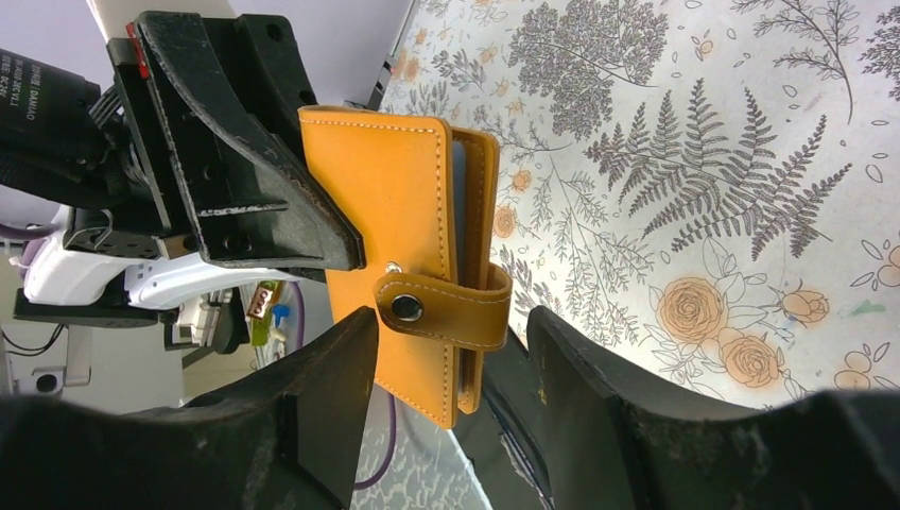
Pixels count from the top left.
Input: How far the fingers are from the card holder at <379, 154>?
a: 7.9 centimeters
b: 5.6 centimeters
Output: b: 5.6 centimeters
